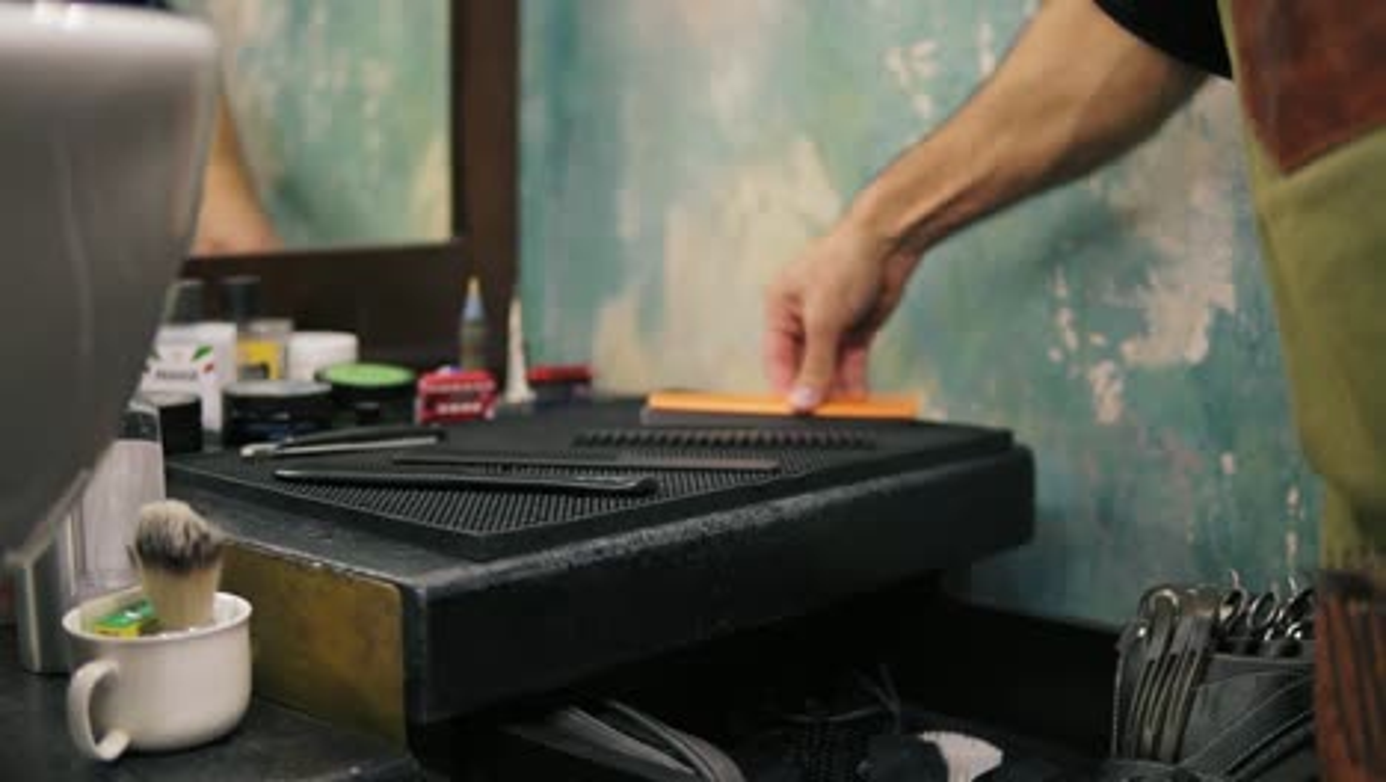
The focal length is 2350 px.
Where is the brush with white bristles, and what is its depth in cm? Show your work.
Pixel: (179, 564)
Endpoints: (167, 502), (191, 626)
Size in pixels = sqrt((191 - 167)^2 + (626 - 502)^2) = 126 px
True size: about 6.3 cm
Depth = focal length * true size / size in pixels = 2350 * 6.3 / 126 = 117.5 cm
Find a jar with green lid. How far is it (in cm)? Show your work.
Pixel: (371, 395)
Endpoints: (318, 377), (413, 398)
Size in pixels = sqrt((413 - 318)^2 + (398 - 377)^2) = 97 px
True size: about 6.6 cm
Depth = focal length * true size / size in pixels = 2350 * 6.6 / 97 = 159.9 cm
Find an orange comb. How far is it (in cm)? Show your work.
Pixel: (780, 404)
Endpoints: (647, 401), (916, 410)
Size in pixels = sqrt((916 - 647)^2 + (410 - 401)^2) = 269 px
True size: about 18.8 cm
Depth = focal length * true size / size in pixels = 2350 * 18.8 / 269 = 164.2 cm
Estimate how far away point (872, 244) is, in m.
1.73
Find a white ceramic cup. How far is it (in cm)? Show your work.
Pixel: (158, 685)
Endpoints: (69, 709), (250, 659)
Size in pixels = sqrt((250 - 69)^2 + (709 - 659)^2) = 188 px
True size: about 9.4 cm
Depth = focal length * true size / size in pixels = 2350 * 9.4 / 188 = 117.5 cm
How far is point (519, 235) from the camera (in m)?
2.02
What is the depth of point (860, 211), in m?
1.75
